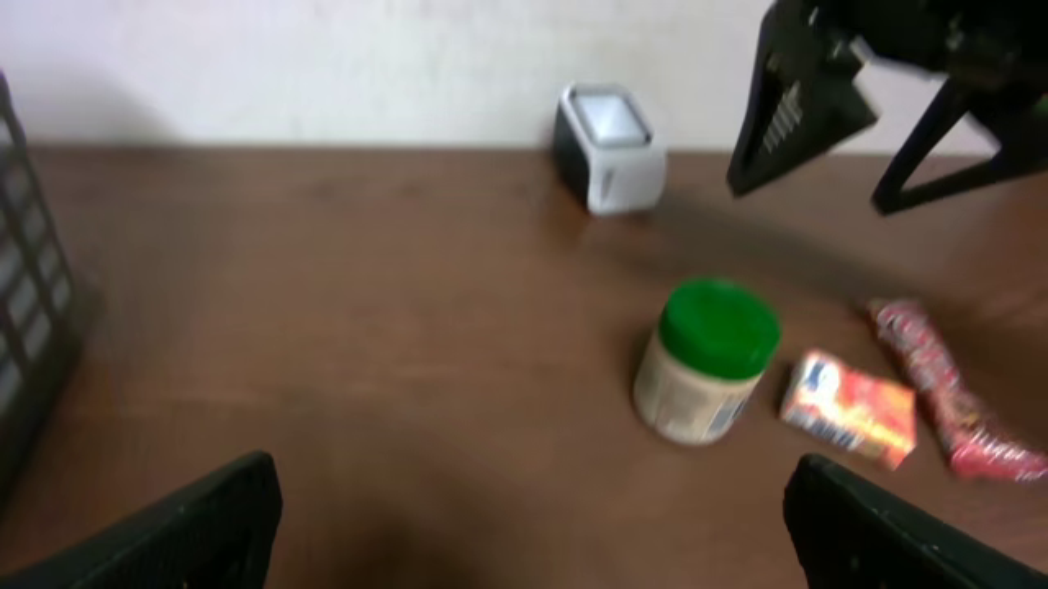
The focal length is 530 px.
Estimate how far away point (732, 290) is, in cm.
31.9
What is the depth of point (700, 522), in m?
0.293
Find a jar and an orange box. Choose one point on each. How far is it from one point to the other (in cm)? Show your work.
Jar: pixel (714, 337), depth ≈ 28.7 cm
Orange box: pixel (845, 406), depth ≈ 33.7 cm
Difference across the image ≈ 11.3 cm
Depth difference = 33.7 - 28.7 = 5.0 cm
Distance = √(difference across the image² + depth difference²) = √(11.3² + 5.0²) = 12.4 cm
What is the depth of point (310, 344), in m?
0.356
